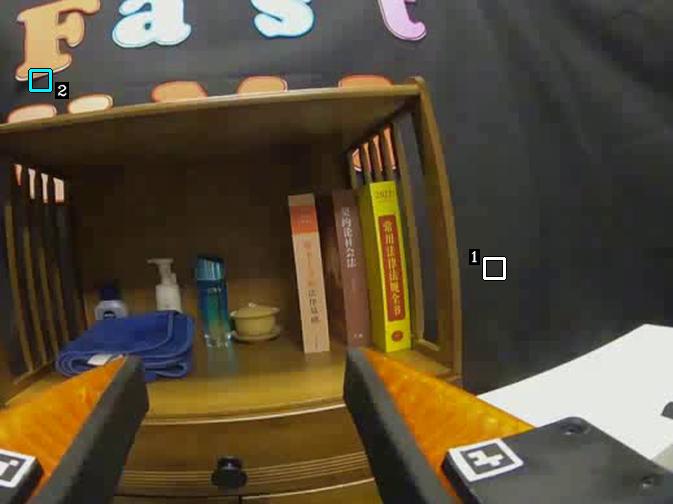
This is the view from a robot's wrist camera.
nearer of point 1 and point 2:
Point 2
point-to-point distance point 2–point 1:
163 centimetres
